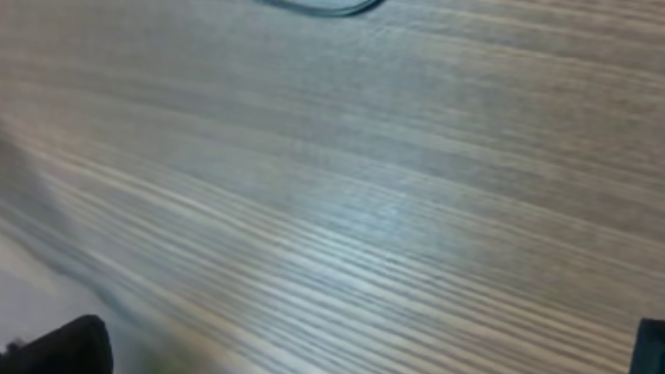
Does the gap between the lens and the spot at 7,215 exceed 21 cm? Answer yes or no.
Yes
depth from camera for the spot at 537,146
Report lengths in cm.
Approximately 22.0 cm
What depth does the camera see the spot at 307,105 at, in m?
Approximately 0.273 m
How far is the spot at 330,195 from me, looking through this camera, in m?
Approximately 0.285 m
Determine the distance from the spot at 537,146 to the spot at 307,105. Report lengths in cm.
Approximately 11.3 cm
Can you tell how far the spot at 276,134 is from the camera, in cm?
Approximately 29.0 cm
